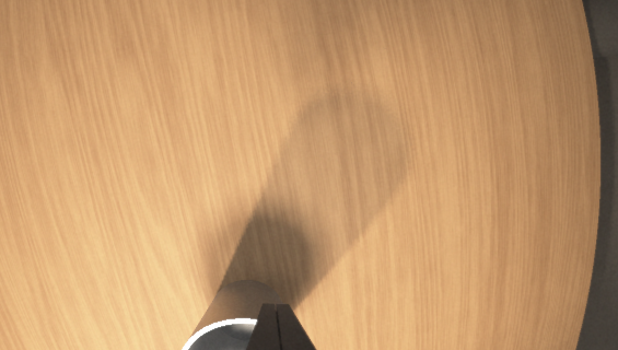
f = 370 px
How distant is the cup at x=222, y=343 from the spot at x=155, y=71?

~208 millimetres

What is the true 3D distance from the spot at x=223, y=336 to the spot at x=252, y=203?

~109 millimetres

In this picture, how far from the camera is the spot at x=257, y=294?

~237 millimetres

